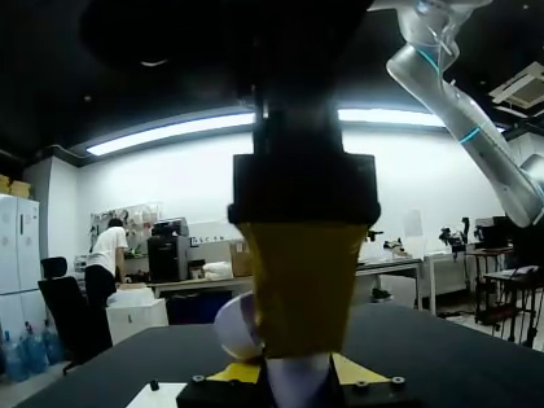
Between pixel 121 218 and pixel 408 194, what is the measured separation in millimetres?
3743

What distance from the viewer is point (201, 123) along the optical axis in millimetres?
2986

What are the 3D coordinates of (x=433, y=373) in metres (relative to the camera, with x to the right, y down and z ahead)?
(0.187, 0.193, 0.232)

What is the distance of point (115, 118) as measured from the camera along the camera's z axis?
10.229ft

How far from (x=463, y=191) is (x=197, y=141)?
12.082 feet

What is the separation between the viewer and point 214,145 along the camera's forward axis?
345.1 cm

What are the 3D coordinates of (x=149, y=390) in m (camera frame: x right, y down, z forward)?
(-0.162, 0.220, 0.256)

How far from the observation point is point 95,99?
3064 millimetres

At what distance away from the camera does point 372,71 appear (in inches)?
121.34

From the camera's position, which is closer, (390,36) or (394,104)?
(390,36)

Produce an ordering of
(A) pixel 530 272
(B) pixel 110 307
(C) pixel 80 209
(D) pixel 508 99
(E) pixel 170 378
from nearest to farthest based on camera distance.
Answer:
(E) pixel 170 378 → (A) pixel 530 272 → (B) pixel 110 307 → (D) pixel 508 99 → (C) pixel 80 209

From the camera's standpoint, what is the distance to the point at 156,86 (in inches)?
121.35

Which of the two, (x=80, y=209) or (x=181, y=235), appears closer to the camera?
(x=181, y=235)

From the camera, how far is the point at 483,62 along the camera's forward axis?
8.112 feet

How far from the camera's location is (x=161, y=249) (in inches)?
103.93

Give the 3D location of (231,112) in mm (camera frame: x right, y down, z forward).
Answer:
(-463, -1030, 2908)

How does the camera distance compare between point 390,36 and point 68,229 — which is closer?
point 390,36

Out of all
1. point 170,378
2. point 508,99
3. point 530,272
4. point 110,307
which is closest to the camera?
point 170,378

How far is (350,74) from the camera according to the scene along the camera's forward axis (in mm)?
3097

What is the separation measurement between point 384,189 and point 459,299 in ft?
5.913

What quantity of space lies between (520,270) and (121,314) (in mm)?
2561

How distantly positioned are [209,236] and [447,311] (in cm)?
300.3

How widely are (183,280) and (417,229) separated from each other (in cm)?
252.2
